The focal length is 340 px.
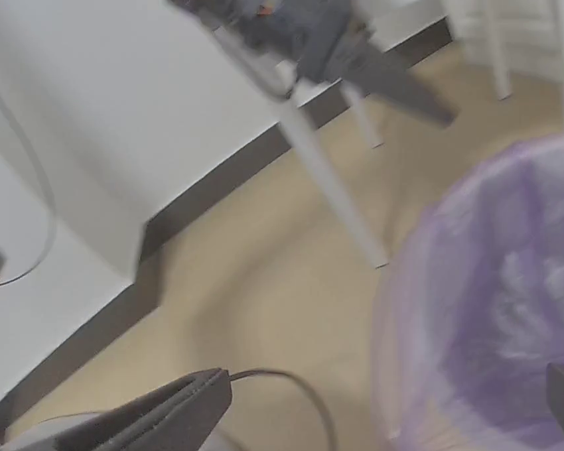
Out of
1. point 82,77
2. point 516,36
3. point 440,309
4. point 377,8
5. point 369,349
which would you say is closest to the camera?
point 440,309

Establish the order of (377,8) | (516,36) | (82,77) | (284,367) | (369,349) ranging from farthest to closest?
(82,77), (516,36), (284,367), (369,349), (377,8)

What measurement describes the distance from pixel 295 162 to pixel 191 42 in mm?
437

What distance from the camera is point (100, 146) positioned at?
0.939 metres

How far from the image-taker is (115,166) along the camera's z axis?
3.194ft

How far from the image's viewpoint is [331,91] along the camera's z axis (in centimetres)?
101.0

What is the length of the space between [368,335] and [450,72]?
804 mm

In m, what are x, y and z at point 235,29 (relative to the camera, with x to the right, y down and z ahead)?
(-0.036, -0.126, 0.210)

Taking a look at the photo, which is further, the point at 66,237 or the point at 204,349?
the point at 66,237

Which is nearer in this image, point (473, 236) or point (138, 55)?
point (473, 236)

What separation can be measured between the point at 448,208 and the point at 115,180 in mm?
986

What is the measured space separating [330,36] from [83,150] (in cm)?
96.9

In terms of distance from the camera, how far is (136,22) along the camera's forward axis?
0.809m

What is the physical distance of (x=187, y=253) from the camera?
0.976 metres

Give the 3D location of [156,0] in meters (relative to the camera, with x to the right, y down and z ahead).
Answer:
(-0.351, -0.557, 0.790)

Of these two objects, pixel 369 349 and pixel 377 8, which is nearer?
pixel 377 8

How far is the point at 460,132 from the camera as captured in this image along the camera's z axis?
65.1 centimetres

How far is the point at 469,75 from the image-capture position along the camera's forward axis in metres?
0.788

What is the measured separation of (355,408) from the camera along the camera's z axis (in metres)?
0.406

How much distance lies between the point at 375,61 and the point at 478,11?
77.7 centimetres

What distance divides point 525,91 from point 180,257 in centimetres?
98.2

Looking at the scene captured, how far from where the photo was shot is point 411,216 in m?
0.577

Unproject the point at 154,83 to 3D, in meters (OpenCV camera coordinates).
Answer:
(-0.357, -0.372, 0.896)
